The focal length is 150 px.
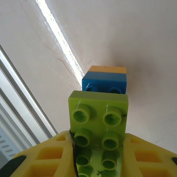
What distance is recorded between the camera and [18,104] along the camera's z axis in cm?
22.6

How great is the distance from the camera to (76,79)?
0.618 ft

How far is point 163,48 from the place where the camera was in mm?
152

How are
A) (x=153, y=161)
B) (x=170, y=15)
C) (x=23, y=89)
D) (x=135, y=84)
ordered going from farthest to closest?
(x=23, y=89) → (x=135, y=84) → (x=170, y=15) → (x=153, y=161)

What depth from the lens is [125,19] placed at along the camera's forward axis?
0.149m

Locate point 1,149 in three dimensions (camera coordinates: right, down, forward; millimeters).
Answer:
(-163, 114, 278)

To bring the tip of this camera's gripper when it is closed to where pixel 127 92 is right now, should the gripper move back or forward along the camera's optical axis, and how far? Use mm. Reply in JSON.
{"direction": "forward", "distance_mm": 87}

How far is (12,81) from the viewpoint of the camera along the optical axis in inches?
8.35

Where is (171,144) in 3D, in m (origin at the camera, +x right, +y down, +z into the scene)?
(0.118, 0.080, 0.198)

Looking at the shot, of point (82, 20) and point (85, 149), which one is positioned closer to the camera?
point (85, 149)

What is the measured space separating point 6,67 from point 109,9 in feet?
0.509

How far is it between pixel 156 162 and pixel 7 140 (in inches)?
10.89

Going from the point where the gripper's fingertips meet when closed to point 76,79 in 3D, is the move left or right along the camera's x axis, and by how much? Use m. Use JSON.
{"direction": "left", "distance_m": 0.022}

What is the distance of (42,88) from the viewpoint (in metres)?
0.204

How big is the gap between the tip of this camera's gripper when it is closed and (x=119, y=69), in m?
0.064

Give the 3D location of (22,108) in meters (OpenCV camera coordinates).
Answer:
(-0.102, 0.031, 0.229)

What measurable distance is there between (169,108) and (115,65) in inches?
3.47

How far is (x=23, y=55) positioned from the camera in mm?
190

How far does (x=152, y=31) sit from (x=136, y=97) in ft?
0.260

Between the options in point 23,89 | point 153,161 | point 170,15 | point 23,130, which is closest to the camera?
point 153,161

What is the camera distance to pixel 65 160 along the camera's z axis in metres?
0.061

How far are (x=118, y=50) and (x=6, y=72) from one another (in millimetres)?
156

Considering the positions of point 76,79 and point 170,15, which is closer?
point 170,15

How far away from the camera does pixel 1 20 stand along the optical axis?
17.8 cm

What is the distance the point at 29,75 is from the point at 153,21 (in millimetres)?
165

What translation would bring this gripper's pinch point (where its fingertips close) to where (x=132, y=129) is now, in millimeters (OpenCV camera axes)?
(56, 24, 107)

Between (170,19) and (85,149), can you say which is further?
(170,19)
